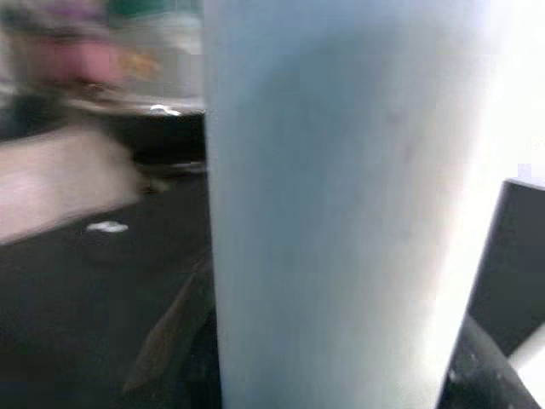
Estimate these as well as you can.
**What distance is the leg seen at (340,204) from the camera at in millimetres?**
about 55 mm

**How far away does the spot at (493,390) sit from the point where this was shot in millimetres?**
about 56 mm

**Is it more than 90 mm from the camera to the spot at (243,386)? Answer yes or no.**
no

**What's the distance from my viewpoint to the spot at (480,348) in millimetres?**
about 60 mm

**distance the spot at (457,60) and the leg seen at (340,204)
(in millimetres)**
about 26 mm

